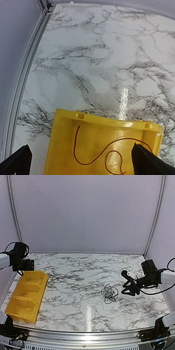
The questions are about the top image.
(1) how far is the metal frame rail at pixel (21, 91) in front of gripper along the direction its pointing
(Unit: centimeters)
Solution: Roughly 18.0cm
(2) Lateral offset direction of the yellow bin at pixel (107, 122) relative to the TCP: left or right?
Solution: Right
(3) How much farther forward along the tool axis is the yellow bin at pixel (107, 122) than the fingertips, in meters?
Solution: Roughly 0.056m
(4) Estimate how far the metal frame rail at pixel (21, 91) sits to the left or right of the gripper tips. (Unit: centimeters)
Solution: Left: 14.0cm
